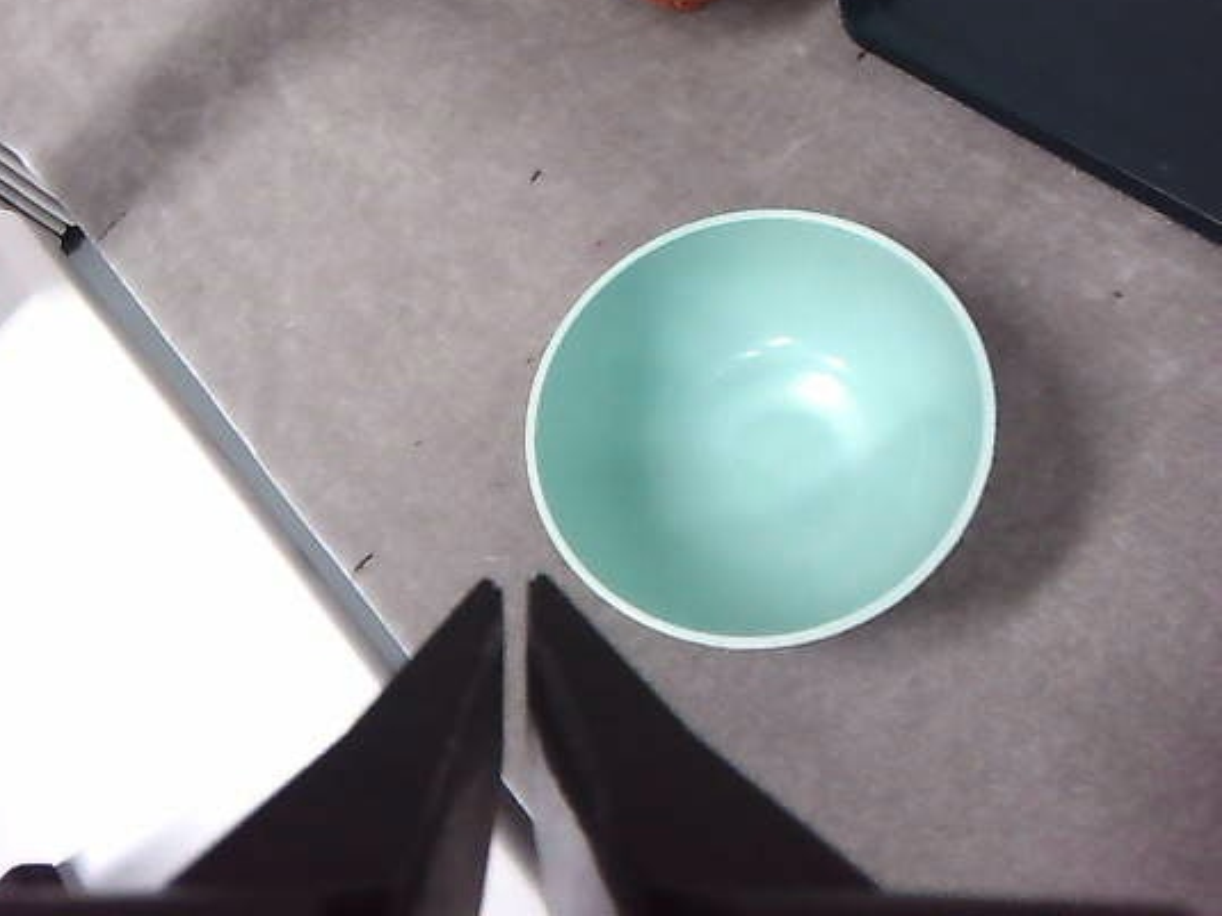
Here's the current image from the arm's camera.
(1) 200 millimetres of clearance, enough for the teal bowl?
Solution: Yes
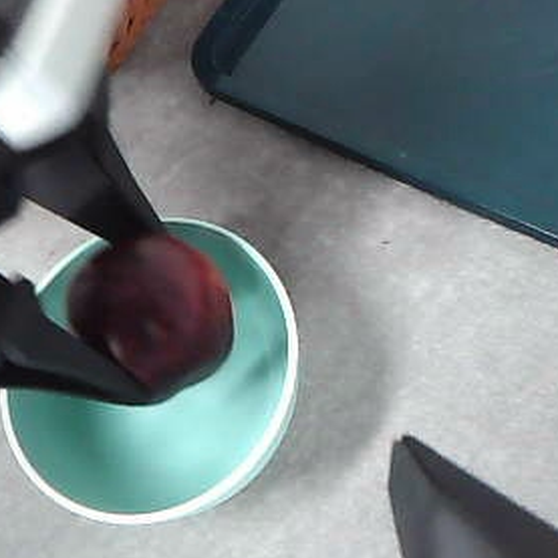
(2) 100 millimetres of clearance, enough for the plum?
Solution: Yes
